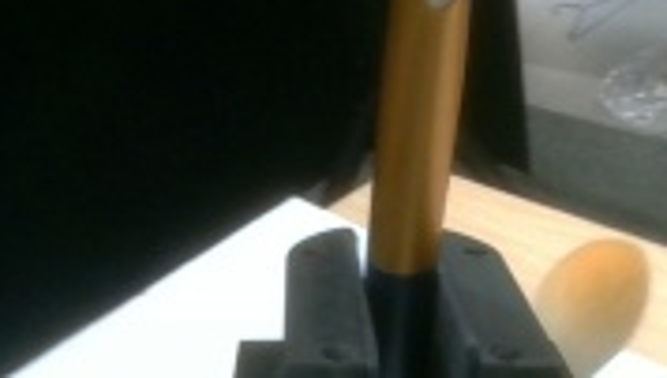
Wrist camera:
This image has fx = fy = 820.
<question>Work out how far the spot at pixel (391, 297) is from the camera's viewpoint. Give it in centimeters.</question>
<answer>Its depth is about 9.3 cm.</answer>
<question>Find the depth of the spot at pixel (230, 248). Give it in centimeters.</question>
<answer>That's 50.9 cm.</answer>
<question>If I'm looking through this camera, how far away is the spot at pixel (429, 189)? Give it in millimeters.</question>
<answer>The spot at pixel (429, 189) sits about 89 mm away.</answer>
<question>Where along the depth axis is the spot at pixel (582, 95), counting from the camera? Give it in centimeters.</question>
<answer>Its depth is about 189.6 cm.</answer>
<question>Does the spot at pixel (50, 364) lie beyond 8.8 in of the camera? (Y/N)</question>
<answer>Y.</answer>
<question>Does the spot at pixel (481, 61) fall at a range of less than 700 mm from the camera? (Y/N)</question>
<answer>N.</answer>
